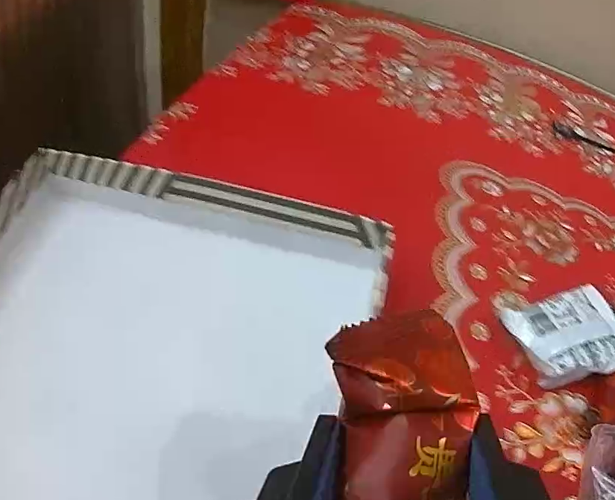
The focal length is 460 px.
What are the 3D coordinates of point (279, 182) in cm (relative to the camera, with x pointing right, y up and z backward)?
(-2.0, 4.6, -30.7)

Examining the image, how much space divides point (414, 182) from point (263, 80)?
17.6cm

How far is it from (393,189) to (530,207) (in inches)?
4.39

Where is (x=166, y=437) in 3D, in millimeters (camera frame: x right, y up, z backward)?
(-66, -80, -187)

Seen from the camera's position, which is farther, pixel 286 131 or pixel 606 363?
pixel 286 131

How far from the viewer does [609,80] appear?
54.0cm

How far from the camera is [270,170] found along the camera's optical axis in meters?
0.314

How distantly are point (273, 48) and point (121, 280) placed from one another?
31.0 centimetres

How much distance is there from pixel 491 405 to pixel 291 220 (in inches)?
5.70

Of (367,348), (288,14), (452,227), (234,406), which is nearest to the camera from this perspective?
(367,348)

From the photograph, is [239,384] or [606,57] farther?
[606,57]

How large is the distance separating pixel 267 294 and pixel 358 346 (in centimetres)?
13.4

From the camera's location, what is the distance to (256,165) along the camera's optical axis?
0.317m

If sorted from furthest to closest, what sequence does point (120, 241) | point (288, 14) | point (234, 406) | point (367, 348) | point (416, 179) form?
point (288, 14)
point (416, 179)
point (120, 241)
point (234, 406)
point (367, 348)

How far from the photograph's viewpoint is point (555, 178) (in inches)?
14.10

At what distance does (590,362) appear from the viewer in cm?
21.1

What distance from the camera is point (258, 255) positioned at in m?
0.258

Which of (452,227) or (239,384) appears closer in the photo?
(239,384)

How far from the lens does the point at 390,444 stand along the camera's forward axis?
0.097 m

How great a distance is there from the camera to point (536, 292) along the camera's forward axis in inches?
10.53

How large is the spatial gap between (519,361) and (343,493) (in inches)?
6.94

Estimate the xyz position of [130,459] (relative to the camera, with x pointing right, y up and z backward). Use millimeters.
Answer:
(-83, -88, -178)

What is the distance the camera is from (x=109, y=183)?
0.258 meters
